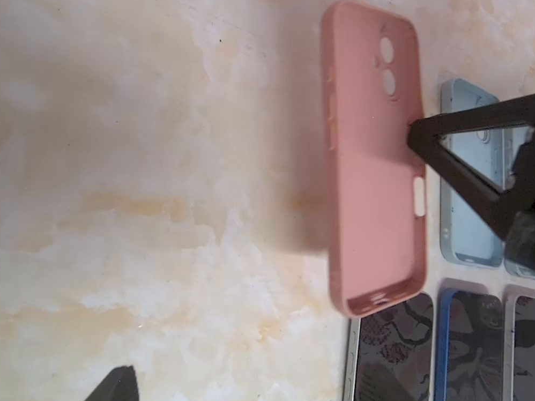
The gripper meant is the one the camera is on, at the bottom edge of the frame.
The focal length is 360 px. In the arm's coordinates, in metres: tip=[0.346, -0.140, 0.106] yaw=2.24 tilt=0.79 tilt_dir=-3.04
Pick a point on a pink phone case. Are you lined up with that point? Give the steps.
Pink phone case: at (378, 207)
Going straight down, the gripper lands at: (153, 325)
Offset right in the image ≈ 0.112 m
Offset up in the image ≈ 0.057 m
Image right, in the arm's axes = (cos(yaw), sin(yaw)) = (cos(2.24), sin(2.24)) = (-0.620, 0.784)
Image up, in the arm's axes = (-sin(yaw), cos(yaw)) = (-0.784, -0.620)
Move = offset right · image right + offset up · image up = 0.112 · (-0.620, 0.784) + 0.057 · (-0.784, -0.620) = (-0.114, 0.052) m
Target = tip + move = (0.346, -0.140) + (-0.114, 0.052) = (0.232, -0.088) m
Distance to move = √((-0.114)² + 0.052²) = 0.125 m
Lined up (within 0.02 m)? 0.125 ≥ 0.02, so no
